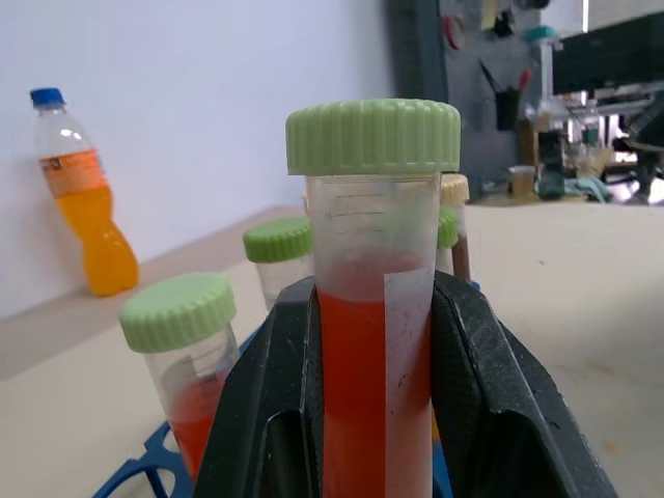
1. Let me know the depth of the spot at 390,259. Use mm. A rough figure will do.
Approx. 75 mm.
2. what is distance between the spot at 384,117 and the spot at 440,57
Use mm. A rough figure will do.
Approx. 1121 mm.
3. What's the camera's distance to the spot at 384,117, in mm? A rough figure will do.
Approx. 68 mm.
4. How far away does the spot at 166,387 sit from the point where this was shot, in mm? A rough figure will do.
Approx. 125 mm.
5. farther from camera: the spot at 424,236 or the spot at 440,57?
The spot at 440,57.
6. I'm checking: the spot at 398,442 further than 200 mm from the camera? Write 1 for yes and 0 for no.
0
7. Along the viewing direction, how far away is the spot at 417,209, in mm? A rough figure will do.
Approx. 75 mm.
